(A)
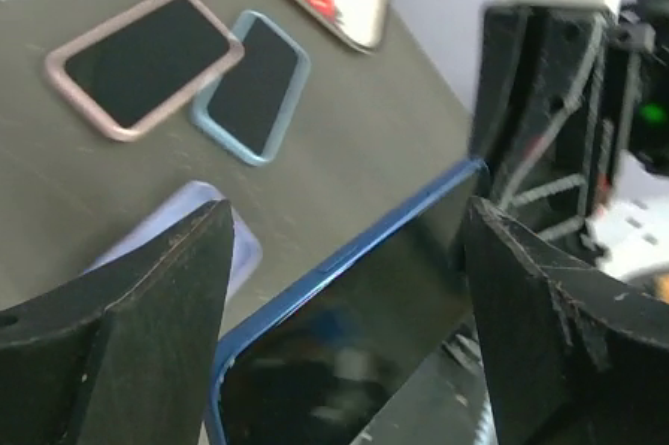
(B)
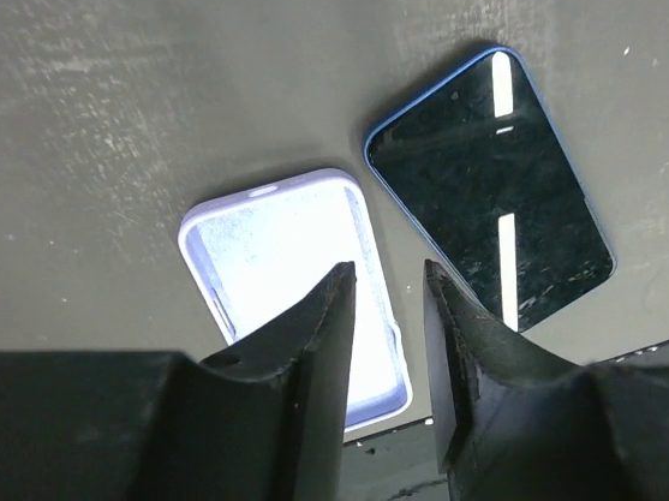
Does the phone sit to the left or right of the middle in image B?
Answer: Right
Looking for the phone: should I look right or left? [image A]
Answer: Left
